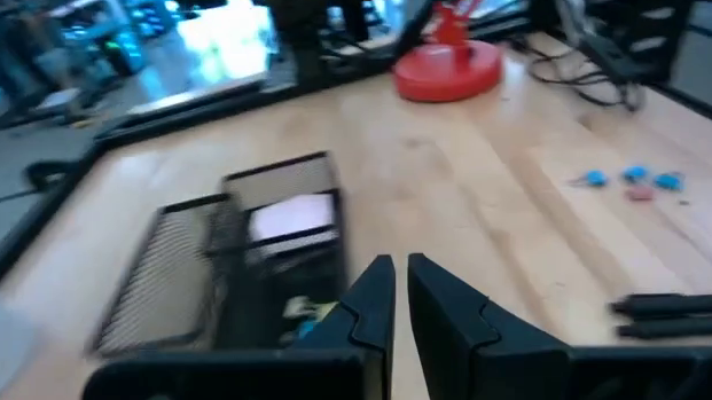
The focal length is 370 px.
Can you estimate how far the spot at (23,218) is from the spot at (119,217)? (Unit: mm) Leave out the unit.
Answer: 131
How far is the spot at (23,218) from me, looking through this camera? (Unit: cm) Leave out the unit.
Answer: 45.9
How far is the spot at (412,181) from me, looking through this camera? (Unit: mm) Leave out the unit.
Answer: 362
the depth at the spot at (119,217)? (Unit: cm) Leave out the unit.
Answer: 44.0
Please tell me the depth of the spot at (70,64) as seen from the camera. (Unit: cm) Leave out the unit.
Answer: 352.5
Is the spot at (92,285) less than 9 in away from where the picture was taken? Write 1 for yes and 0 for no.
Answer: 0
